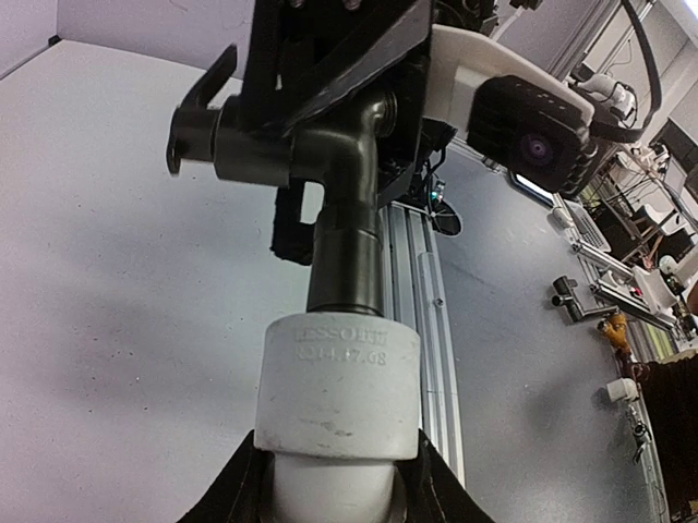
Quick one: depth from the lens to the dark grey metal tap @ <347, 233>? 95mm
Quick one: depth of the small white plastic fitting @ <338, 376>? 68mm
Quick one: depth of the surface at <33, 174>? 348mm
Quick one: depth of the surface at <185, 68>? 615mm
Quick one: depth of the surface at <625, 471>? 395mm
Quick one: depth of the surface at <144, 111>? 493mm
